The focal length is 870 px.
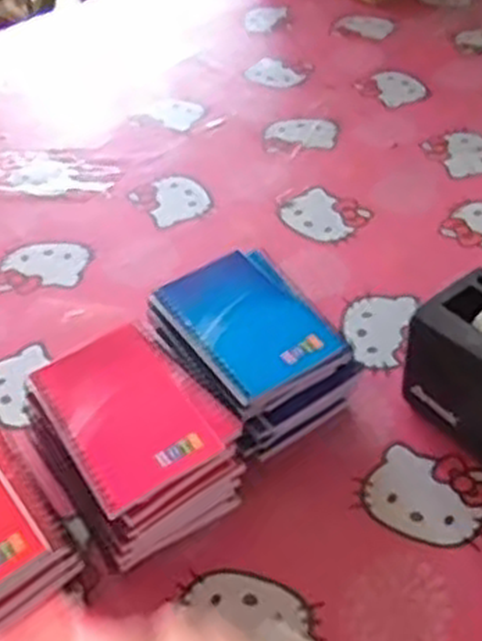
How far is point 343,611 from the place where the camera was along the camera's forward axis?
0.543 meters

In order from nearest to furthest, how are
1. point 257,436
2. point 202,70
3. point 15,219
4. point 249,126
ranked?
point 257,436 < point 15,219 < point 249,126 < point 202,70

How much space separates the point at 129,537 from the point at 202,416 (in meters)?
0.085

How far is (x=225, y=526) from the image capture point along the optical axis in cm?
58.8

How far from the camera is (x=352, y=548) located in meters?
0.570

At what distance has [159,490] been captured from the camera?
0.540 meters

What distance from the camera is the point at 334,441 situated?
0.636 metres

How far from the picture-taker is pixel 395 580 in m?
0.554

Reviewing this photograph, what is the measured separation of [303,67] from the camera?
104.0 centimetres

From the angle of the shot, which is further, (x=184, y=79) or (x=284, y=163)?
(x=184, y=79)

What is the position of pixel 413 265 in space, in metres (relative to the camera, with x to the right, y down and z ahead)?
(0.152, -0.049, 0.763)

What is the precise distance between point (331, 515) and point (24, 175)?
0.500 metres

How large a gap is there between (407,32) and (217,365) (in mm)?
670

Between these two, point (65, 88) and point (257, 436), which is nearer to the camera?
point (257, 436)

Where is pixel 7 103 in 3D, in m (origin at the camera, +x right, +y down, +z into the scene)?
(-0.279, -0.259, 1.012)

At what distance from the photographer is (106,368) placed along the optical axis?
1.943ft

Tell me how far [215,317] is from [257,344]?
0.125ft

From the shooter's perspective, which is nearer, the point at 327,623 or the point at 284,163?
the point at 327,623

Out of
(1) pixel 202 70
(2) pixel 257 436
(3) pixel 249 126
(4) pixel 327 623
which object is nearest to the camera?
(4) pixel 327 623

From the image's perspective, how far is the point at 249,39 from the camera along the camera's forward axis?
3.613ft

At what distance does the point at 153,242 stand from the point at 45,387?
0.816 feet

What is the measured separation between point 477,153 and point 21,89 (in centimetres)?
54.6

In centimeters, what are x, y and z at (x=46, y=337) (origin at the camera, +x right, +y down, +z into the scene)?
(-16.1, 1.4, 72.1)
